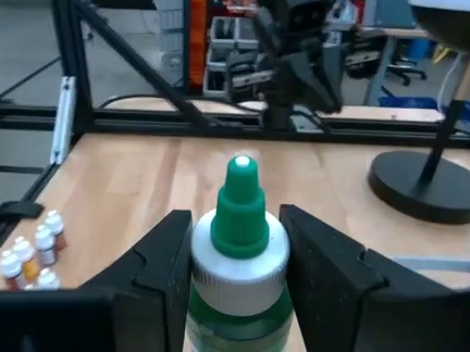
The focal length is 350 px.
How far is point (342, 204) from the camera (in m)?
0.489
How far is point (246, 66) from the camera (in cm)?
39.6
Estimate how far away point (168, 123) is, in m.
0.654
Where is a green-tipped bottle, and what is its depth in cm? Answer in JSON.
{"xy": [239, 306], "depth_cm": 8.5}
